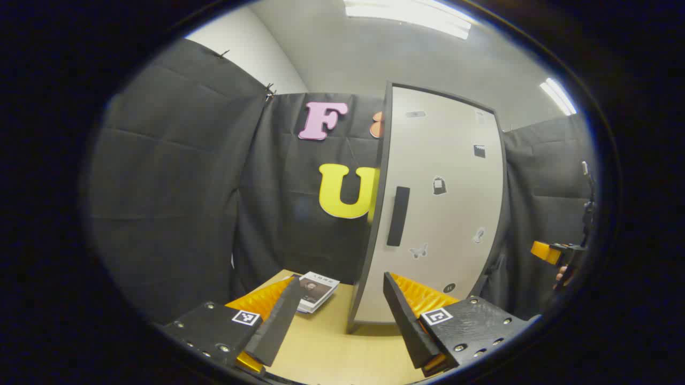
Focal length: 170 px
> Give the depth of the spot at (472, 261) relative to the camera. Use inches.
14.2 in
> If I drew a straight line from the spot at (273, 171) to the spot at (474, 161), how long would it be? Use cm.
103.9 cm
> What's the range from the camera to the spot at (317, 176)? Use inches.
39.8 in
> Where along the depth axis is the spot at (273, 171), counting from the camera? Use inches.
40.2 in
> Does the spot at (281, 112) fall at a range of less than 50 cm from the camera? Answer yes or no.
No
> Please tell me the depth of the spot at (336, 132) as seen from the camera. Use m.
1.038 m
